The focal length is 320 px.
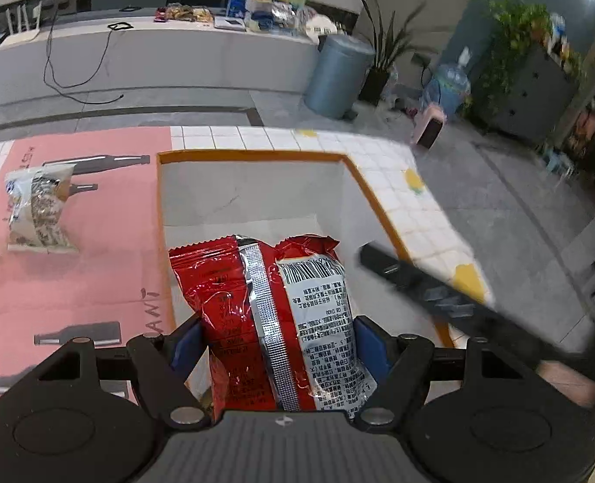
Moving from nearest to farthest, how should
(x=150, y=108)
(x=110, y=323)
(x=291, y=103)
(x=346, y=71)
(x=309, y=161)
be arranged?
1. (x=110, y=323)
2. (x=309, y=161)
3. (x=150, y=108)
4. (x=346, y=71)
5. (x=291, y=103)

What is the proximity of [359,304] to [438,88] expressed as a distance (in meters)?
2.090

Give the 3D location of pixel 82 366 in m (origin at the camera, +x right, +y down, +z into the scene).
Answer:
(-0.058, 0.034, 0.069)

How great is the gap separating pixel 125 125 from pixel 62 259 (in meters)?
1.007

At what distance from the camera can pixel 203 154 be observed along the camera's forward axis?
0.296m

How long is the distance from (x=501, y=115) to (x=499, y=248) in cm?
147.3

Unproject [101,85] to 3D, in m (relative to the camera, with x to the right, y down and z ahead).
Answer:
(-0.877, -0.712, 1.145)

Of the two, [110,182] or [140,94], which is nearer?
[110,182]

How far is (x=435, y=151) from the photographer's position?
1.661 meters

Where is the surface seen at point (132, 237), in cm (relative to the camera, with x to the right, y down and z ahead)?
(-18.9, -0.5, 33.9)

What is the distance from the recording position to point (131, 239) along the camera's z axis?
33.8 centimetres

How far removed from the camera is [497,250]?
1281 millimetres

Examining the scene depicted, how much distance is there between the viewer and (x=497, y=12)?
4.894ft

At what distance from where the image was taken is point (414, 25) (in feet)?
5.217

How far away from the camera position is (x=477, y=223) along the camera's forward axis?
1.352m

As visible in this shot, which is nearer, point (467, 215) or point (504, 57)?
point (467, 215)

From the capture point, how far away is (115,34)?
0.990m

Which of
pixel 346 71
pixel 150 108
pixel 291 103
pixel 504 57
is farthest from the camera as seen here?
pixel 504 57

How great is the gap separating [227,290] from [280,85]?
1584 millimetres

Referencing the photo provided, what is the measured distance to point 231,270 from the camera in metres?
0.137

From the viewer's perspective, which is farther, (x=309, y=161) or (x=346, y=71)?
(x=346, y=71)

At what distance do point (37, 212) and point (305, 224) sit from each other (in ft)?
1.064

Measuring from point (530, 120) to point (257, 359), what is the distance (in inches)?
125.59
